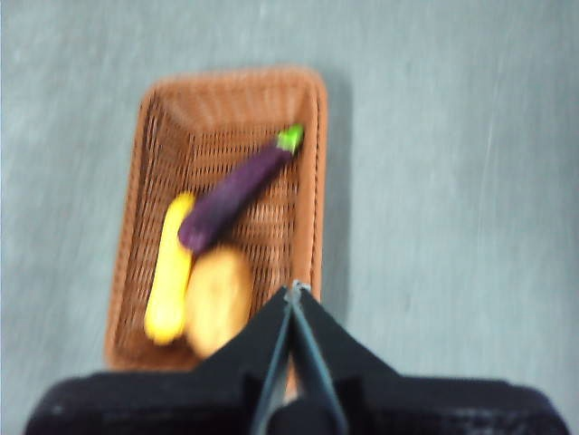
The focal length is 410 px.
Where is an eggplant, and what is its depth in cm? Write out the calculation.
Position in the image: (237, 188)
Edges: (182, 244), (301, 125)
Size in the image = √((301 - 182)² + (244 - 125)²) = 168 px
Physical size ≈ 17.0 cm
Depth = focal length × physical size / size in the image = 410 × 17.0 / 168 = 41.5 cm
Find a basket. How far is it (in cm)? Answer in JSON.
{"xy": [307, 181], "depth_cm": 39.0}
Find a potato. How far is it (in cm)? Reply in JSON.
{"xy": [217, 300], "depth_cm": 35.4}
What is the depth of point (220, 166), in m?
0.447
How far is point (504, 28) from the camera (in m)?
0.441
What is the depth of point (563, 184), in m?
0.394
